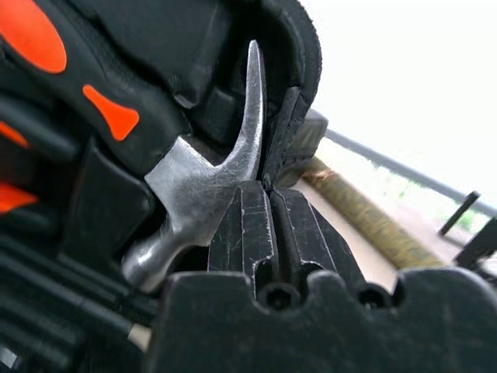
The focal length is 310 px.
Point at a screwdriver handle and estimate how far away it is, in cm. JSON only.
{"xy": [50, 40], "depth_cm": 11.1}
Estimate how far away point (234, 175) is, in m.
0.115
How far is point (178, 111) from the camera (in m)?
0.119
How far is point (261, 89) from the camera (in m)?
0.109
